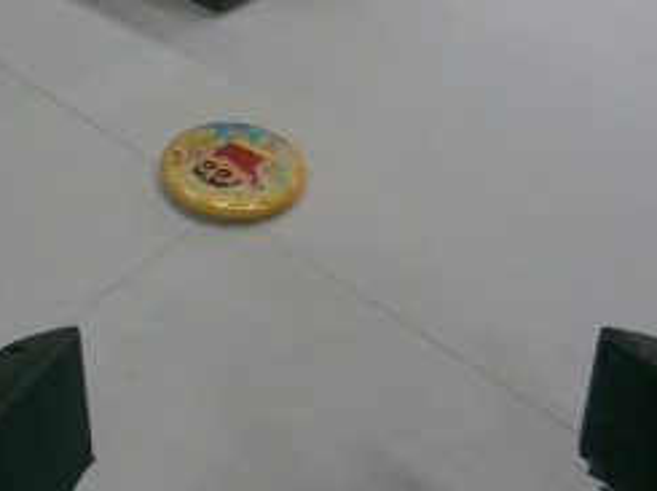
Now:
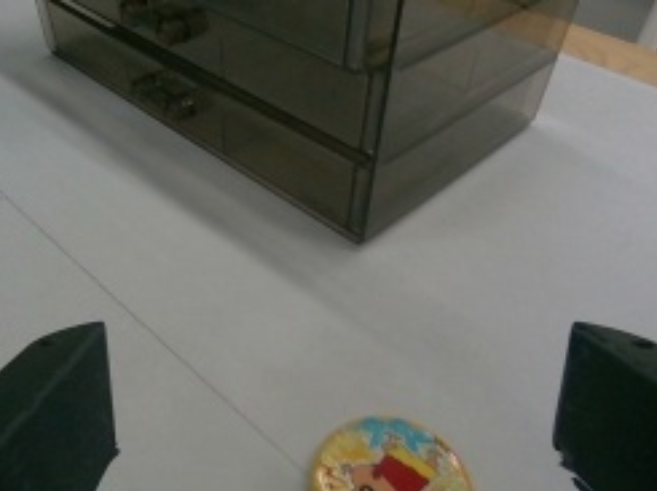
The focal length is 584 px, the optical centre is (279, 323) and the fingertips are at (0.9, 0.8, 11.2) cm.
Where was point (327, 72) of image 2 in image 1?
out of view
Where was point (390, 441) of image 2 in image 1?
[233, 134]
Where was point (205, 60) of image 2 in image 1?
out of view
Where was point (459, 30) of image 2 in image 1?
out of view
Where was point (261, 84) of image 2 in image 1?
out of view
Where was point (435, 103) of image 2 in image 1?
out of view
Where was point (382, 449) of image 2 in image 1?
[225, 139]
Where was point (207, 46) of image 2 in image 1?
out of view
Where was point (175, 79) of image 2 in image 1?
out of view
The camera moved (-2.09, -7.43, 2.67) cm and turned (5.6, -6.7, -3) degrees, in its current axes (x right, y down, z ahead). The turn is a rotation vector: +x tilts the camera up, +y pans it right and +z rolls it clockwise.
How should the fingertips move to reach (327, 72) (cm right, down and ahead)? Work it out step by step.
In image 1: out of view, so can't triangulate
Estimated depth: about 18.8 cm
Right of the camera = (x - centre x) * depth / focal length = (327 - 279) * 18.8 / 584 = 1.5 cm
Down from the camera = (y - centre y) * depth / focal length = (72 - 323) * 18.8 / 584 = -8.1 cm
From the fingertips = (right, down, depth) - fingertips = (1.5, -8.1, 18.8) - (0.9, 0.8, 11.2) = (0.6, -8.9, 7.6) cm
Would closing now pinch that exact spot? no
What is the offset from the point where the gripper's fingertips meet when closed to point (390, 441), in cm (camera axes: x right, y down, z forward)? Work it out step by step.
In image 1: (233, 134)
Lens distortion: small
Corrected for the turn = (233, 134) rotated by (-5.6, 6.7, 3) degrees = (310, 195)
Parallax in y = 195 - 441 = -246 px
Pixels from centre = 195 - 323 = -128 px
Depth = (focal length * move down - pixels from centre * move ahead) / parallax = (584 * (-7.43) - (-128) * 2.67) / (-246) = (-4339.12 - (-341.76)) / (-246) = -3997.36 / (-246) = 16.2 cm
Right of the camera = (x - centre x) * depth / focal length = (390 - 279) * 16.2 / 584 = 3.1 cm
Down from the camera = (y - centre y) * depth / focal length = (441 - 323) * 16.2 / 584 = 3.3 cm
From the fingertips = (right, down, depth) - fingertips = (3.1, 3.3, 16.2) - (0.9, 0.8, 11.2) = (2.2, 2.5, 5.0) cm
Would closing now pinch that exact spot? no
